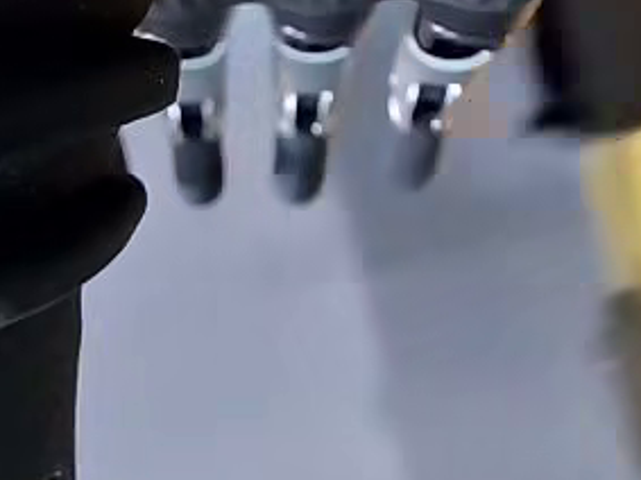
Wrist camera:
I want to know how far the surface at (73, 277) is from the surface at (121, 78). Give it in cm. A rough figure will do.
2
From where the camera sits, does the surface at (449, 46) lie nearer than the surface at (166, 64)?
no
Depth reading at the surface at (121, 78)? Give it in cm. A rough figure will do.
6
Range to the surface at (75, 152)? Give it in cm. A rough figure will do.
6
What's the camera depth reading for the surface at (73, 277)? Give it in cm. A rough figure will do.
6
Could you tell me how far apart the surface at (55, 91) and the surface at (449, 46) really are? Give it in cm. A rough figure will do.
10
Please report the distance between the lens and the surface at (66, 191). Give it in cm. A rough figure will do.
6
